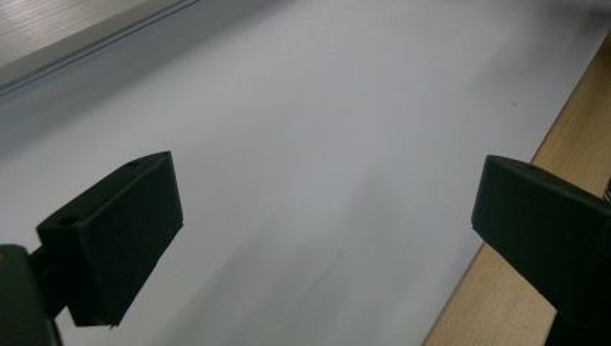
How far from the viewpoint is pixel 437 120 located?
0.182m

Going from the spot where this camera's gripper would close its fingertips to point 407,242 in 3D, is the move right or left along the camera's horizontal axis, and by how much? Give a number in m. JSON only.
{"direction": "right", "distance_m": 0.036}

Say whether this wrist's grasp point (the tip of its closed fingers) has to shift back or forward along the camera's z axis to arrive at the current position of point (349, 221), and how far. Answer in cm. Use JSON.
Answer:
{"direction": "forward", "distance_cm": 3.4}

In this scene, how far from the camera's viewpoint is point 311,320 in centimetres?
12.2

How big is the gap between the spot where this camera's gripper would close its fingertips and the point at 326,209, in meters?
0.039

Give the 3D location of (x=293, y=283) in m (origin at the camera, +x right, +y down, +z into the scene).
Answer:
(-0.005, 0.045, 0.129)

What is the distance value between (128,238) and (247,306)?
0.219 feet

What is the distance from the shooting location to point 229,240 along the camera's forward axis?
5.38 inches

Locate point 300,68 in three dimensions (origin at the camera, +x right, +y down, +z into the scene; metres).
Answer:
(-0.003, -0.067, 0.199)

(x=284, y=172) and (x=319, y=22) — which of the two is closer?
(x=284, y=172)

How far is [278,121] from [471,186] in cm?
10.7

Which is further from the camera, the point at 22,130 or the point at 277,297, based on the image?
the point at 22,130

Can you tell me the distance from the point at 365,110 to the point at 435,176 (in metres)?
0.055

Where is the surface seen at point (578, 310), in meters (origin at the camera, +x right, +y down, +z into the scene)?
(0.053, 0.027, 0.060)

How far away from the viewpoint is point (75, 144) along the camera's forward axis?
0.518ft

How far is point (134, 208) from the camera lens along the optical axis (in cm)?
7.2

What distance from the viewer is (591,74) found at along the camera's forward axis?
213mm

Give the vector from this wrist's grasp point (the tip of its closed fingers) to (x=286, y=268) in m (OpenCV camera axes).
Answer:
(-0.018, 0.038, 0.020)

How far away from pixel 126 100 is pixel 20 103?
0.054 m

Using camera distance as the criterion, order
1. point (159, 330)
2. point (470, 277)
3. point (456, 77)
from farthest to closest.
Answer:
point (456, 77) > point (470, 277) > point (159, 330)

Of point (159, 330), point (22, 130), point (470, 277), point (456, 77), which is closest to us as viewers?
point (159, 330)

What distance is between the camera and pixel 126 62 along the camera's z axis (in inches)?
7.54

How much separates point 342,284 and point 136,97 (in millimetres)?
151

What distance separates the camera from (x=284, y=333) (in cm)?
11.8

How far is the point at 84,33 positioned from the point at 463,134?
0.229 metres

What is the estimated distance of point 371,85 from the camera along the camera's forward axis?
19.4 cm

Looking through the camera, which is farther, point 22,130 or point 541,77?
point 541,77
